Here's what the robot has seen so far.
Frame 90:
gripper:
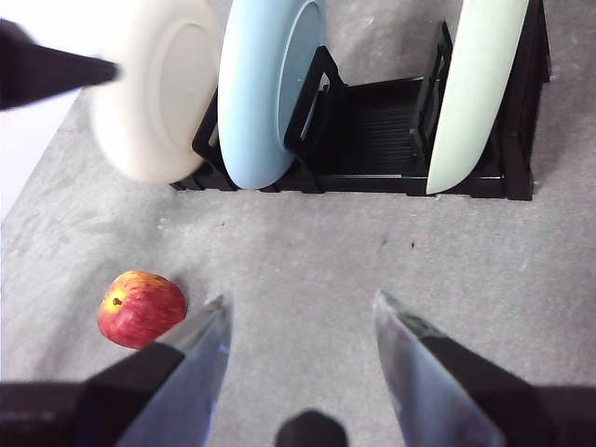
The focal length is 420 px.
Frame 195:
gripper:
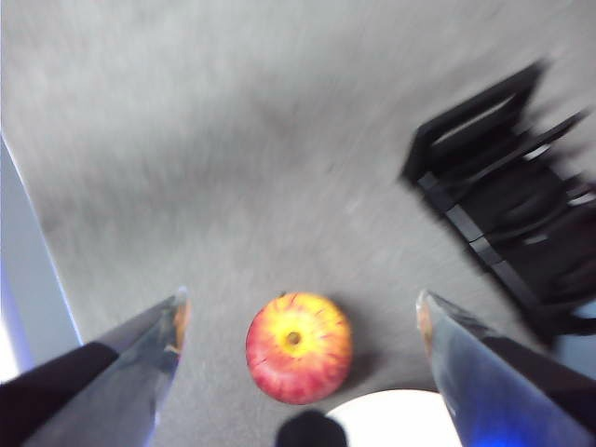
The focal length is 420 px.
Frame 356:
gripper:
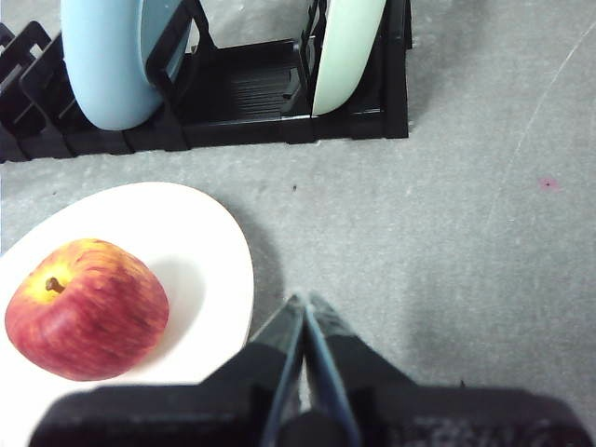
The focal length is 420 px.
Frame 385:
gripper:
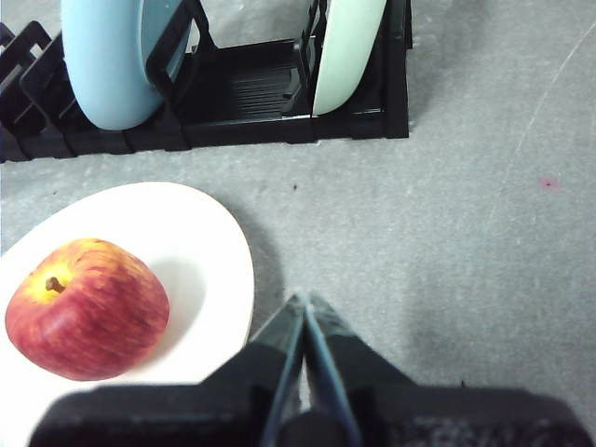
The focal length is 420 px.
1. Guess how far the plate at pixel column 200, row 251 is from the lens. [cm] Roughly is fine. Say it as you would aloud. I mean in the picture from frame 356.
twenty-eight centimetres
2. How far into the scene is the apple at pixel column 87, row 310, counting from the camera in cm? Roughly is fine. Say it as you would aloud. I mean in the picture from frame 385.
twenty centimetres
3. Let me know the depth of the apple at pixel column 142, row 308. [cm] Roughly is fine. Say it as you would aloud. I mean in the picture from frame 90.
thirty-eight centimetres
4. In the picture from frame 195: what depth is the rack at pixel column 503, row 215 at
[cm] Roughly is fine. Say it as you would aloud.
thirty-three centimetres
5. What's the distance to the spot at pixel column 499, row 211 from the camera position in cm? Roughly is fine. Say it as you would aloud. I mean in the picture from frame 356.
twenty-five centimetres
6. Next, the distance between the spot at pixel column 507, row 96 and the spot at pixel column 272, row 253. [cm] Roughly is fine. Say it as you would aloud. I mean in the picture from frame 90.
twenty-four centimetres
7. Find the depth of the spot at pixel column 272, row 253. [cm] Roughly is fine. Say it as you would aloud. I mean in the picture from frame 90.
forty centimetres
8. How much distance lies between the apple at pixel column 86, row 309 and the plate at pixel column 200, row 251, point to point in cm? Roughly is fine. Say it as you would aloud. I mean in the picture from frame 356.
nine centimetres
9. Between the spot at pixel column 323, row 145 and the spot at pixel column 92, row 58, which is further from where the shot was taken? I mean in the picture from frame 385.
the spot at pixel column 323, row 145
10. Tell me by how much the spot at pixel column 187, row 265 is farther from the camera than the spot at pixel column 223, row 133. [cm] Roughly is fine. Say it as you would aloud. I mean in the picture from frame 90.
seventeen centimetres
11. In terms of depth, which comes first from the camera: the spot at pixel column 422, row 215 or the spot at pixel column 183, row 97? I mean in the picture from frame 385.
the spot at pixel column 422, row 215
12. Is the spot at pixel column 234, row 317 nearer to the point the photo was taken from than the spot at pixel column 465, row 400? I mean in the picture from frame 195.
no
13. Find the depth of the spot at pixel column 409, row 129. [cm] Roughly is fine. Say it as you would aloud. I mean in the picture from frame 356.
thirty-one centimetres
